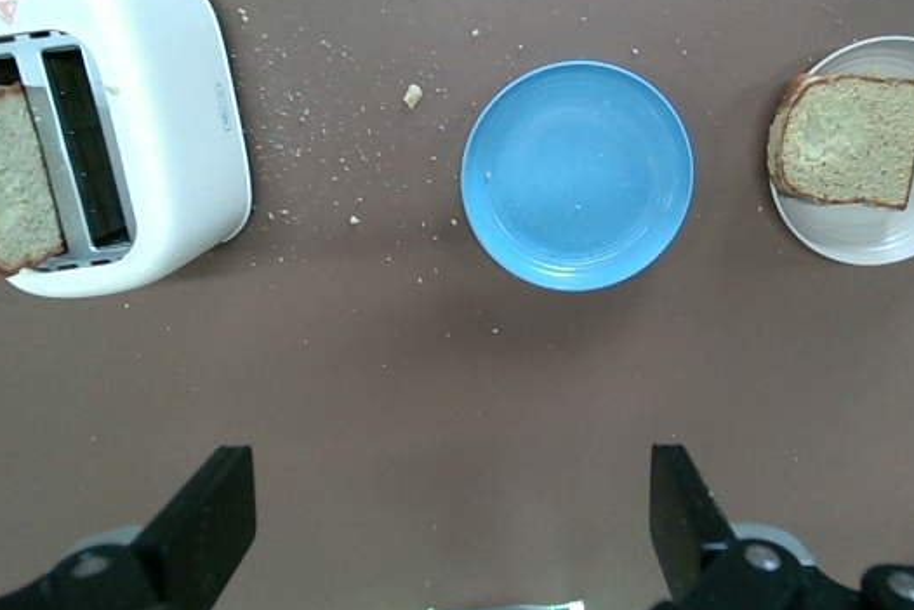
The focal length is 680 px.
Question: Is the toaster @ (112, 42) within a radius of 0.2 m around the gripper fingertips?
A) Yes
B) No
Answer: B)

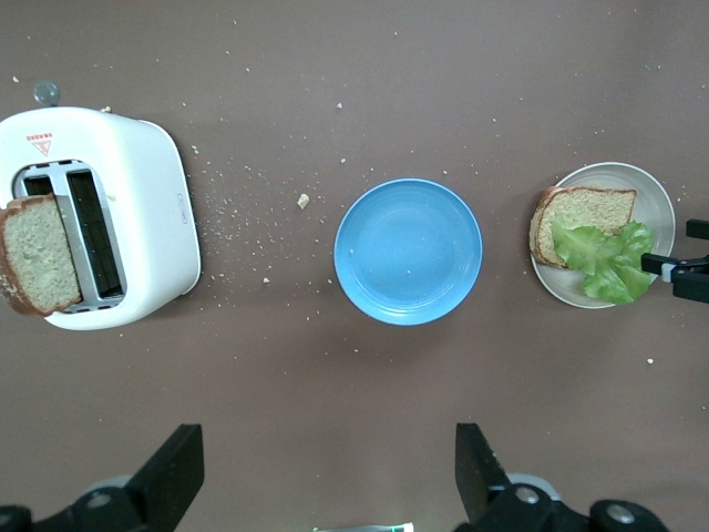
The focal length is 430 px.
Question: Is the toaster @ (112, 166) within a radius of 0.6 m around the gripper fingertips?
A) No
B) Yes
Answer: B)

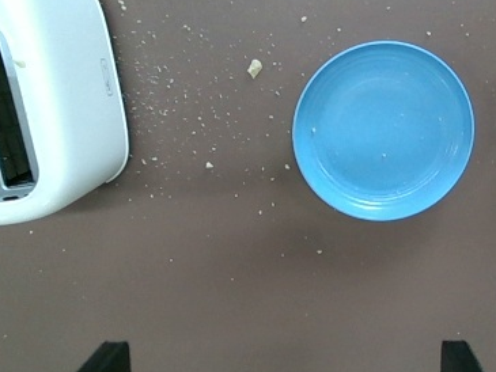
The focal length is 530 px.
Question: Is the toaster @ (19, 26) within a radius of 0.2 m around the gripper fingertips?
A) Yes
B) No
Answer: B)

